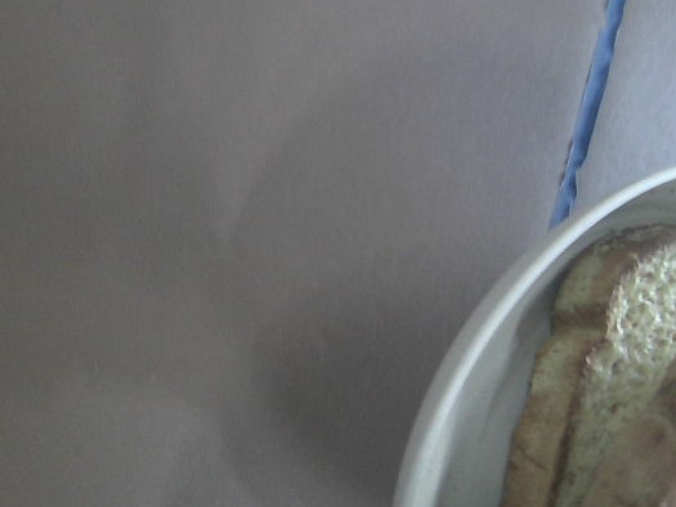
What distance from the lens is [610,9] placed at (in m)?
0.24

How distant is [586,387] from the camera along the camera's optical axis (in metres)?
0.16

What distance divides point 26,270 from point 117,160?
40 millimetres

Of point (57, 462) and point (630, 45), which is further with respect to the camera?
point (630, 45)

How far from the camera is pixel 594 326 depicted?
161 millimetres

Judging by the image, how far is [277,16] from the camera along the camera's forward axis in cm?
18.9

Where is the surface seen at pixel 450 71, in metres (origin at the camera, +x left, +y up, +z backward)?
(-0.041, 0.067, -0.216)

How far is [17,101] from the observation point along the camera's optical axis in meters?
0.17

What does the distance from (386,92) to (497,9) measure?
57 mm

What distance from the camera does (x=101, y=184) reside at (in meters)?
0.18

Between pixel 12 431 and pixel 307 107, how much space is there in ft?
0.43

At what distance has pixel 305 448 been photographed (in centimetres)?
21.2

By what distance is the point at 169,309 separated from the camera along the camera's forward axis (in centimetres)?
18.8

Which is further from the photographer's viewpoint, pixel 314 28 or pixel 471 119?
pixel 471 119

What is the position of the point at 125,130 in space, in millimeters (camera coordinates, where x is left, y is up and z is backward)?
(63, 36, -176)

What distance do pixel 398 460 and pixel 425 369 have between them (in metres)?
0.04

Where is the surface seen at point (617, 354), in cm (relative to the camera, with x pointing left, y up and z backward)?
(-7.4, -2.7, -15.8)

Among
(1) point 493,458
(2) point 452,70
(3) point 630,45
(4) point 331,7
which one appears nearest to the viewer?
(1) point 493,458

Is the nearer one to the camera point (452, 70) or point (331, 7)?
point (331, 7)

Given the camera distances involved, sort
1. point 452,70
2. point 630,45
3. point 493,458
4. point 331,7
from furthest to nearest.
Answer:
point 630,45 → point 452,70 → point 331,7 → point 493,458

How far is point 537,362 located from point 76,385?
135mm

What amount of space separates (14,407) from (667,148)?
0.895ft

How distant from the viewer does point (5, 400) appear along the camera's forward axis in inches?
6.84
